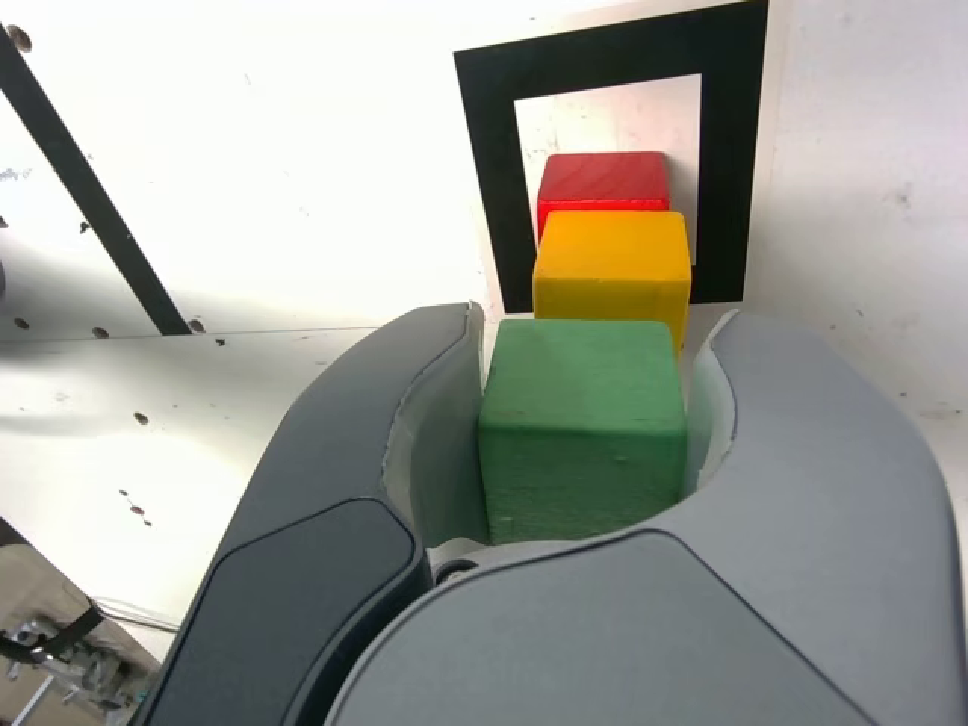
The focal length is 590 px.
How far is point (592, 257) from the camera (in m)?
0.158
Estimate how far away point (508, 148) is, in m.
0.214
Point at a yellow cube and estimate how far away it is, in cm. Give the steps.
Location: (610, 265)
Edges: (535, 264), (690, 282)
Size in pixels = √((690 - 535)² + (282 - 264)²) = 156 px
Real size ≈ 4.0 cm
Depth = focal length × real size / size in pixels = 590 × 4.0 / 156 = 15.1 cm
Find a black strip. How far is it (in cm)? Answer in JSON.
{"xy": [106, 215], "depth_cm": 26.9}
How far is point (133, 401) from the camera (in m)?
0.354
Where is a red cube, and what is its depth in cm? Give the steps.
Location: (626, 180)
Edges: (539, 197), (667, 188)
Size in pixels = √((667 - 539)² + (197 - 188)²) = 128 px
Real size ≈ 4.0 cm
Depth = focal length × real size / size in pixels = 590 × 4.0 / 128 = 18.4 cm
